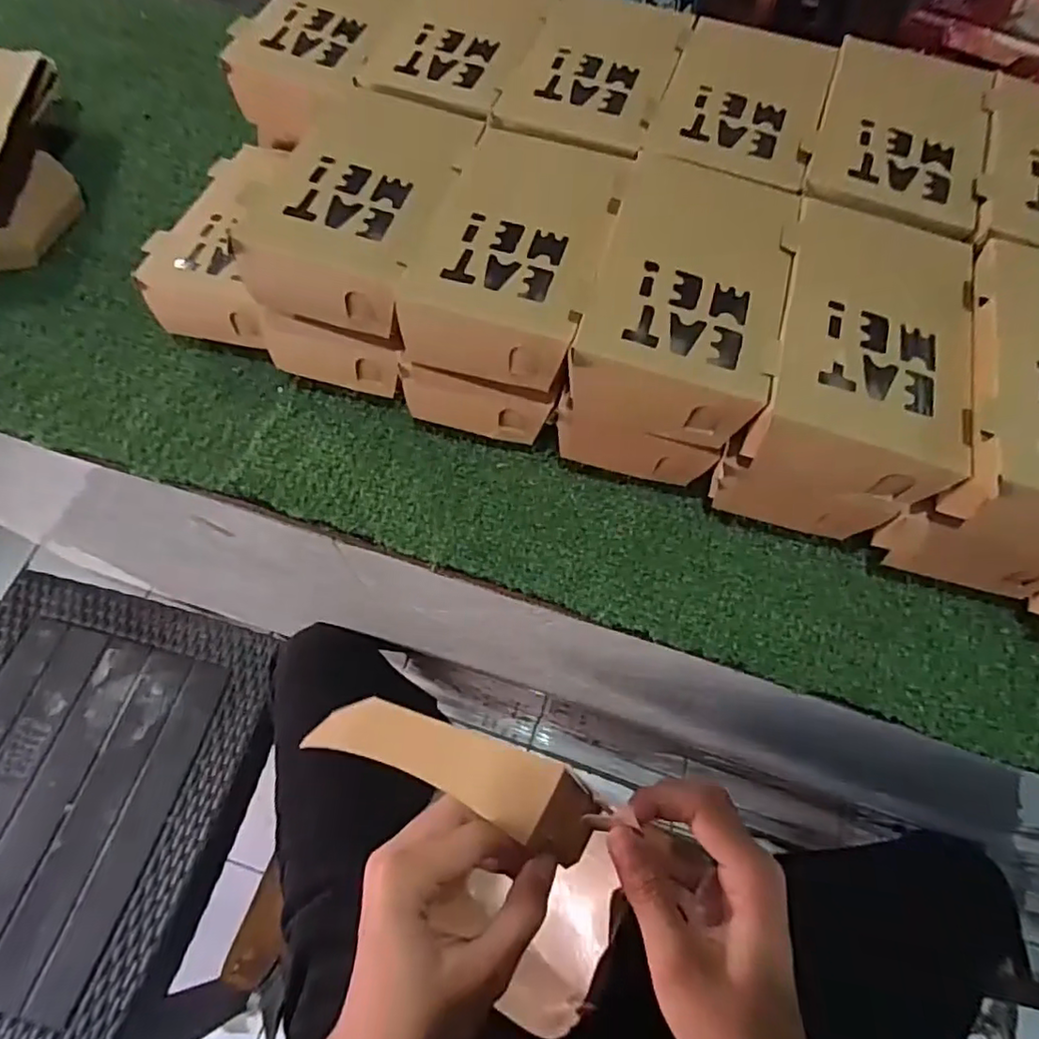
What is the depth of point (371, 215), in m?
0.333
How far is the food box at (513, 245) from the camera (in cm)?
34.0
